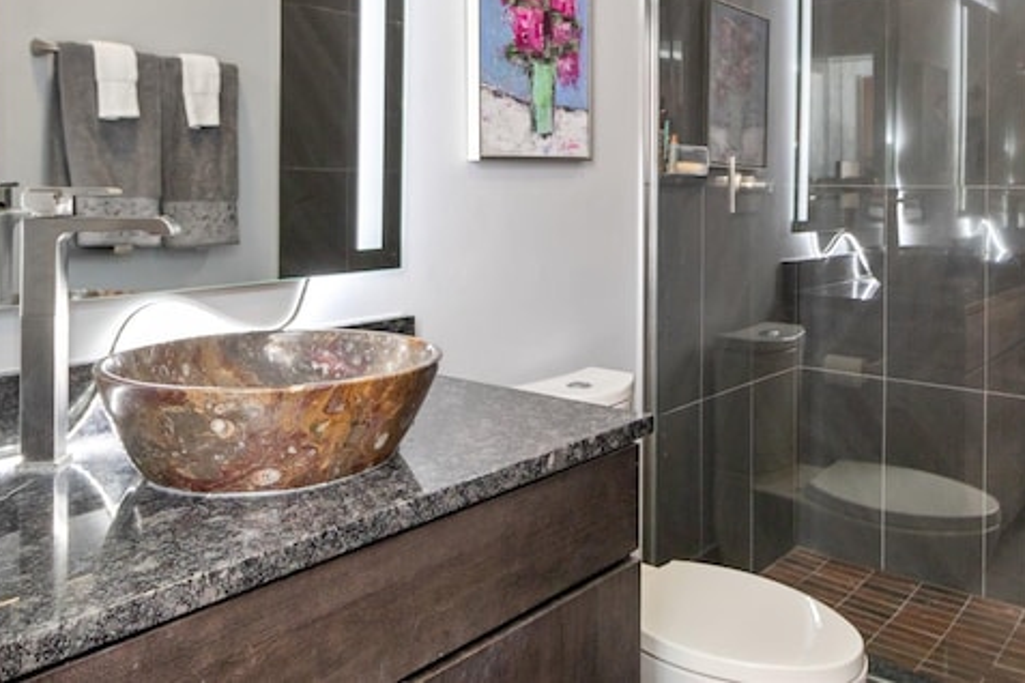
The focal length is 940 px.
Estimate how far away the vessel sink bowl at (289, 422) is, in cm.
94.7
